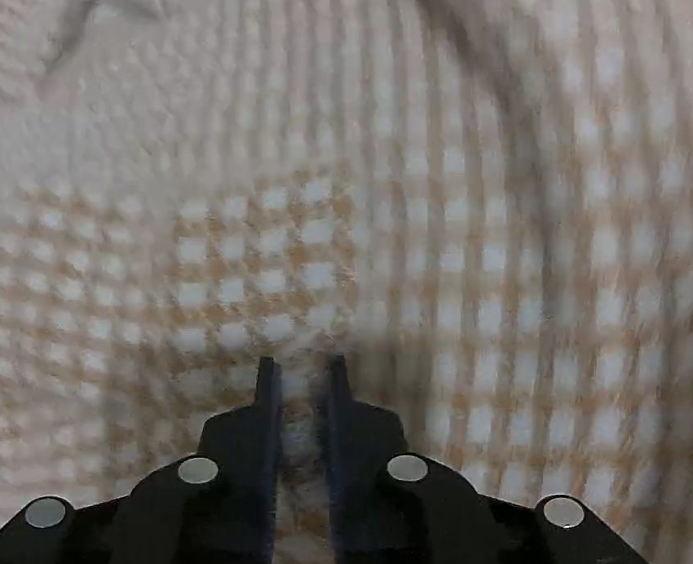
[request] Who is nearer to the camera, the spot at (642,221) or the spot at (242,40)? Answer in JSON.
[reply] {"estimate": "spot at (642,221)"}
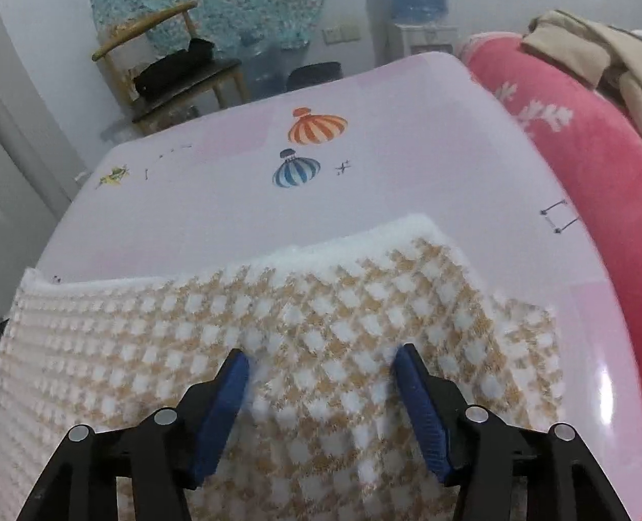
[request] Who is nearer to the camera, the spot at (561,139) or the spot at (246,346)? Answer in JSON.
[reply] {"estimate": "spot at (246,346)"}
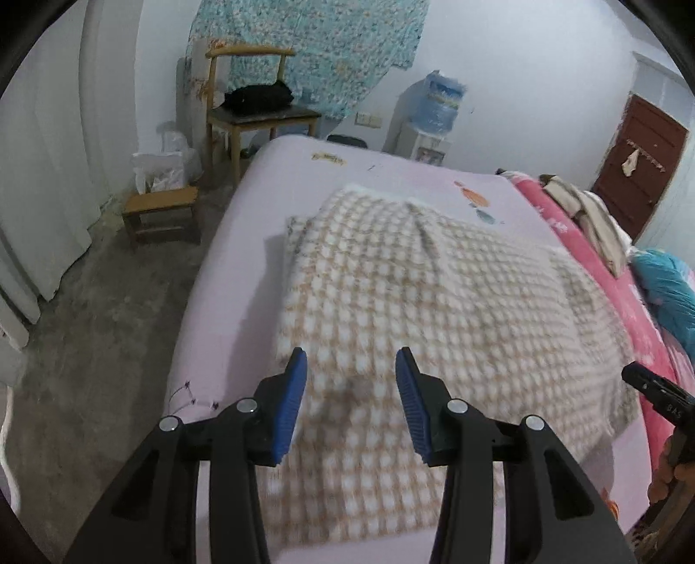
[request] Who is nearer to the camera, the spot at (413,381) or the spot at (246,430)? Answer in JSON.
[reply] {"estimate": "spot at (246,430)"}
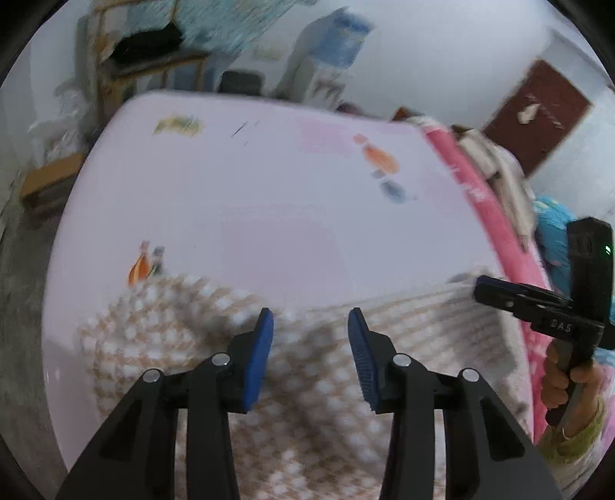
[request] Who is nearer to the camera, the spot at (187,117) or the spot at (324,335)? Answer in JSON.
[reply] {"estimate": "spot at (324,335)"}
